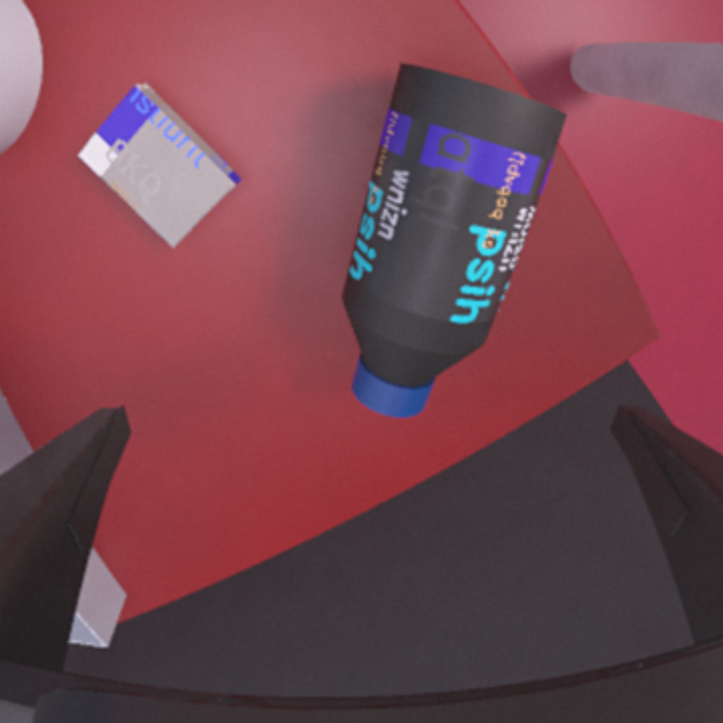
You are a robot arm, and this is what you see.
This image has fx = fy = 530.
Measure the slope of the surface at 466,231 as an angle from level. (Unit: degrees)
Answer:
3
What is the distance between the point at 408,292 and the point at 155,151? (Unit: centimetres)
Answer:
10.4
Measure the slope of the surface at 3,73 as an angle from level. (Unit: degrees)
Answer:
89
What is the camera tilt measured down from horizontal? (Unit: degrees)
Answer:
59
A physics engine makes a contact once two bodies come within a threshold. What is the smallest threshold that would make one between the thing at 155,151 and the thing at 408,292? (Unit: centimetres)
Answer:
4.7
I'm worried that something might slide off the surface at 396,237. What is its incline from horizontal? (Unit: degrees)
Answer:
38
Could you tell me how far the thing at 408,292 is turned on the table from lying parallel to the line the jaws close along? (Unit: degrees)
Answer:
78
